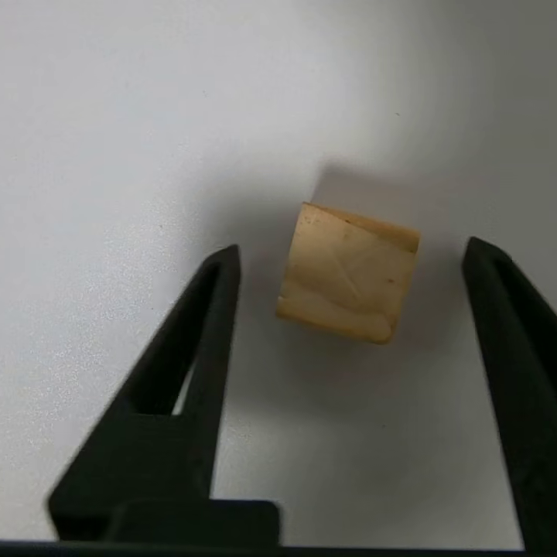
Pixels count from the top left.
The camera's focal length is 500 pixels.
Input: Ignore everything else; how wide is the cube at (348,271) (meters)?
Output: Approx. 0.026 m
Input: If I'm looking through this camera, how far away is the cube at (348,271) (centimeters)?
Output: Approx. 10.4 cm
